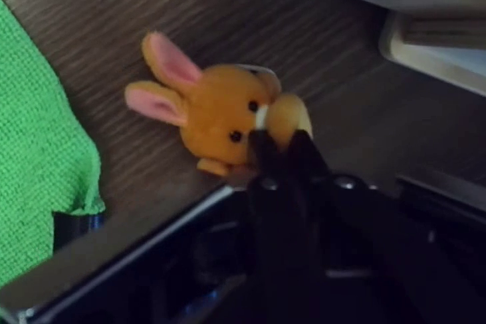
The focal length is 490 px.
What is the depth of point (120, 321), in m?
0.088
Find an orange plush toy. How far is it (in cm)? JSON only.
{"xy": [221, 101], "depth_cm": 17.0}
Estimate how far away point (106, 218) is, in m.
0.201
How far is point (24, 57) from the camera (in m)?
0.183
